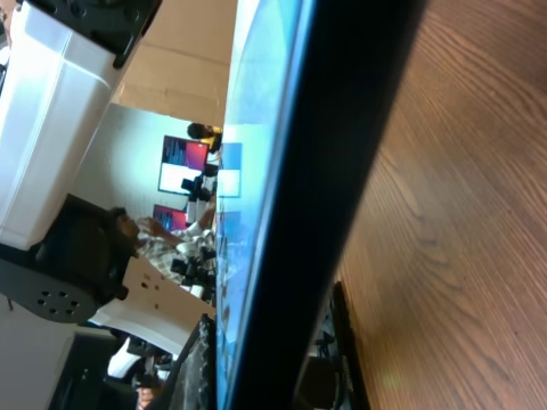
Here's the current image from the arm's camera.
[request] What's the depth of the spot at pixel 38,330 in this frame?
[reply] 3.51 meters
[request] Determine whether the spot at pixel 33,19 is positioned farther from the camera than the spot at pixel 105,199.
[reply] nope
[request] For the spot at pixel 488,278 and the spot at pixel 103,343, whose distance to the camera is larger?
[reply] the spot at pixel 103,343
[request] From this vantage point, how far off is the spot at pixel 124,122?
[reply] 3.51 meters
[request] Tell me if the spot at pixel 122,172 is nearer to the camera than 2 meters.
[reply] nope
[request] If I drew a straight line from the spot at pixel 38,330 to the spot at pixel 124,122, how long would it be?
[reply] 2.28 meters
